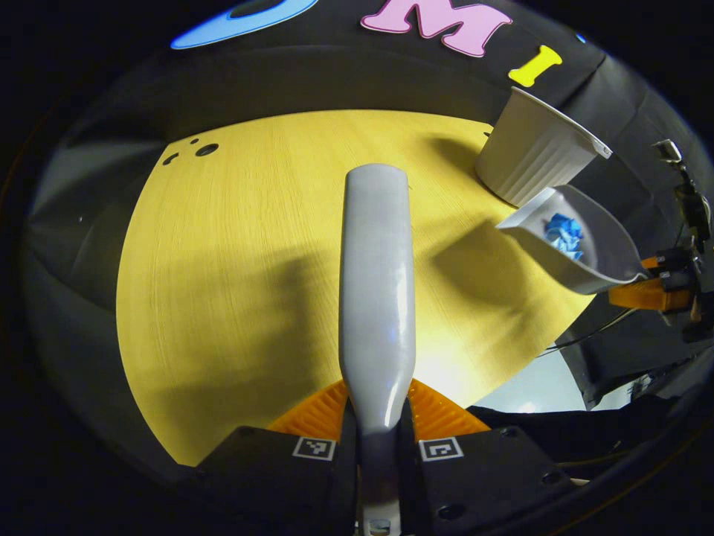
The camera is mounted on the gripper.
Need depth of the spot at pixel x=269, y=209 from the camera. (in millimeters) Leave out the unit.
300
Need depth of the spot at pixel x=476, y=363 from the camera. (in millimeters) Leave out the unit.
237
Need depth of the spot at pixel x=444, y=421 from the camera. (in millimeters) Leave out the unit.
81
